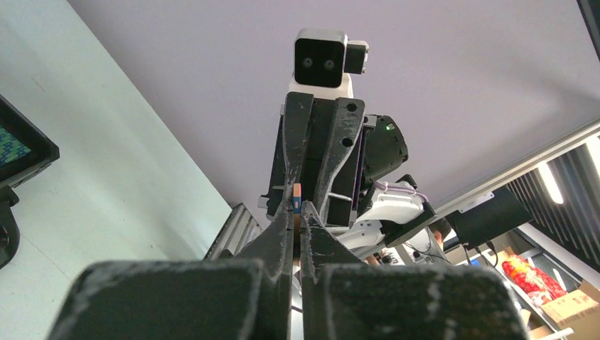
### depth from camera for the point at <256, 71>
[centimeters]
About 74 centimeters

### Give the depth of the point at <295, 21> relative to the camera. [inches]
About 27 inches

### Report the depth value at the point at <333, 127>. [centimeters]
About 22 centimeters

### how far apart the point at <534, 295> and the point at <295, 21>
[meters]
About 3.83 meters

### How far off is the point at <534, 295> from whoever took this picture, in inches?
About 123 inches

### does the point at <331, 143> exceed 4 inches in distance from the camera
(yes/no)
Yes

